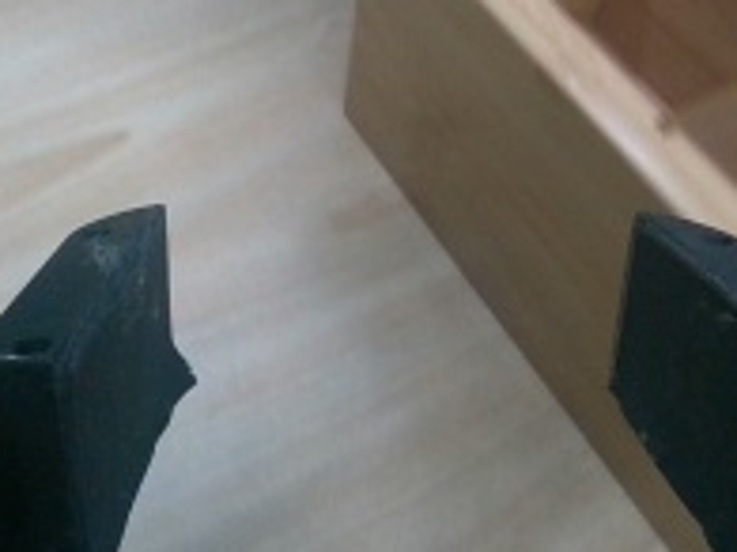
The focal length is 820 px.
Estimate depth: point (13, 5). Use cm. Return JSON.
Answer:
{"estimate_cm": 24.0}
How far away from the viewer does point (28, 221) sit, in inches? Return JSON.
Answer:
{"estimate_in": 8.1}
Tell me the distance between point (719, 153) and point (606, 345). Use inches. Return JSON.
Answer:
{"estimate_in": 1.9}
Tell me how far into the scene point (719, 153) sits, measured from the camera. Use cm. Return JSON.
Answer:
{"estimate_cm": 17.4}
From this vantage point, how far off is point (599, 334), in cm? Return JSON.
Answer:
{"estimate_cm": 17.1}
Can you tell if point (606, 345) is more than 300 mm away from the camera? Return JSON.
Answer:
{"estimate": false}
